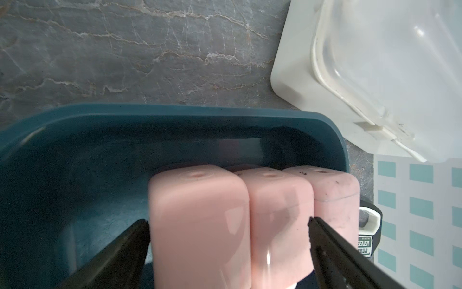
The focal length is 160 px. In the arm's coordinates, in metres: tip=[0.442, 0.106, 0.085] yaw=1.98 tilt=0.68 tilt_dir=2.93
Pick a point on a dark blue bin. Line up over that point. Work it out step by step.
Dark blue bin: at (82, 154)
Going straight down, the gripper lands at: (228, 232)
Offset right in the image ≈ -0.089 m
Offset up in the image ≈ 0.042 m
Image right, in the arm's axes = (cos(yaw), sin(yaw)) = (cos(1.98), sin(1.98)) = (-0.398, 0.917)
Image up, in the arm's axes = (-sin(yaw), cos(yaw)) = (-0.917, -0.398)
Move = offset right × image right + offset up × image up = -0.089 × (-0.398, 0.917) + 0.042 × (-0.917, -0.398) = (-0.003, -0.098) m
New position = tip + move = (0.442, 0.106) + (-0.003, -0.098) = (0.439, 0.008) m
Distance to move = √((-0.003)² + (-0.098)²) = 0.098 m
Lined up to begin with (within 0.02 m)? 0.098 ≥ 0.02, so no
